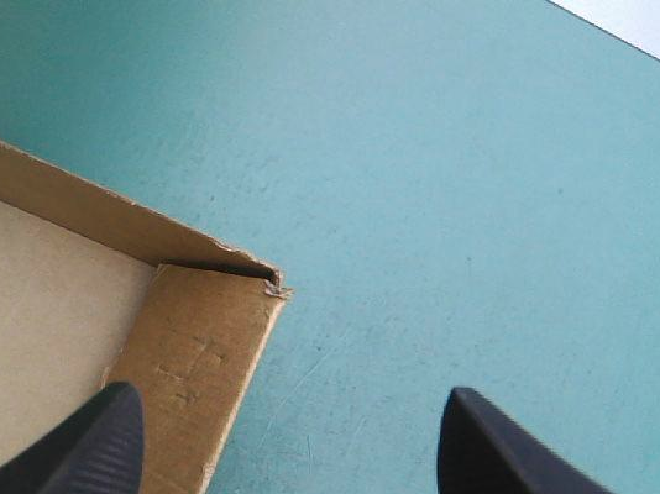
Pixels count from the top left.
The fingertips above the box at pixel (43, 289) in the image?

No.

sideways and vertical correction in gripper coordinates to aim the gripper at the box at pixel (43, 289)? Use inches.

5.3 inches left, then 2.2 inches down.

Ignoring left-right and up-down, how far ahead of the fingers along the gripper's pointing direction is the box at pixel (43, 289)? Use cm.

20.7 centimetres.

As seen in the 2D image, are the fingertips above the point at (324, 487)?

Yes.

